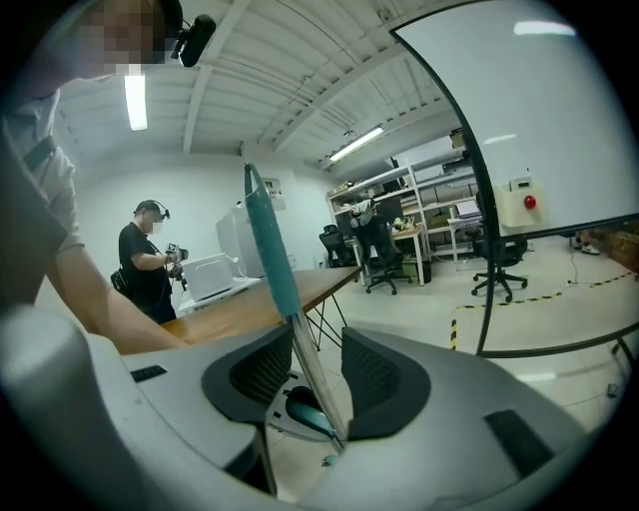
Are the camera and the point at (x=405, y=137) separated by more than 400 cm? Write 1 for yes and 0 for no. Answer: 0
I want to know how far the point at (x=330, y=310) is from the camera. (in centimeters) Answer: 186.4 cm
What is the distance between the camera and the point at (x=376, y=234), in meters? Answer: 1.878 m
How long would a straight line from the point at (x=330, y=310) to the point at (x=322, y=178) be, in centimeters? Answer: 320.3 cm
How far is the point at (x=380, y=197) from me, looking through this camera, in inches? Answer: 108.7 in
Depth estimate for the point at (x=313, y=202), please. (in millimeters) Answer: 3188 mm
